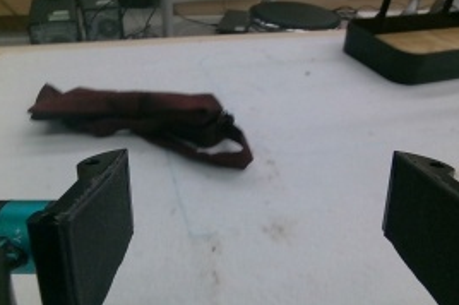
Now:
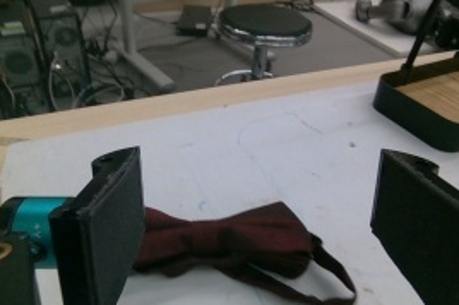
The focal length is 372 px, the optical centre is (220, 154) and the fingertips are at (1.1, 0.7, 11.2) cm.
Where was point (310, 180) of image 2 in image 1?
[254, 92]
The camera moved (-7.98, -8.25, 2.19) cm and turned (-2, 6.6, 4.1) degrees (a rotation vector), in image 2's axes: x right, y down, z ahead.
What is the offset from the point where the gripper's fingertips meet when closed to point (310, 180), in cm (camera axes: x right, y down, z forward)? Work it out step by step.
In image 1: (254, 92)
Lens distortion: small
Corrected for the turn = (254, 92) rotated by (2, -6.6, -4.1) degrees = (206, 78)
Shift in x = 206 - 310 = -104 px
Pixels from centre = 206 - 220 = -14 px
Depth = (focal length · move right - pixels from centre · move ahead) / shift = (372 · (-7.98) - (-14) · 2.19) / (-104) = (-2968.56 - (-30.66)) / (-104) = -2937.9 / (-104) = 28.2 cm
Right of the camera = (x - centre x) · depth / focal length = (310 - 220) · 28.2 / 372 = 6.8 cm
Down from the camera = (y - centre y) · depth / focal length = (180 - 154) · 28.2 / 372 = 2.0 cm
Offset = (right, down, depth) - fingertips = (6.8, 2.0, 28.2) - (1.1, 0.7, 11.2) = (5.7, 1.3, 17.0) cm
Between the fingers? no
